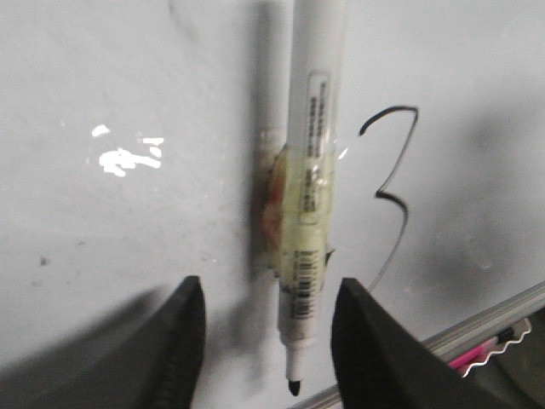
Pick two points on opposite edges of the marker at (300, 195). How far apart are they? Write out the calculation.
Physical size ≈ 1.4 cm
Opposite edges: (283, 194), (331, 198)
Size in pixels = √((331 − 283)² + (198 − 194)²) = 48 px
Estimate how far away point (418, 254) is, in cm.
20.4
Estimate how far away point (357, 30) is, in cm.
14.7
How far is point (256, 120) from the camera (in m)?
0.131
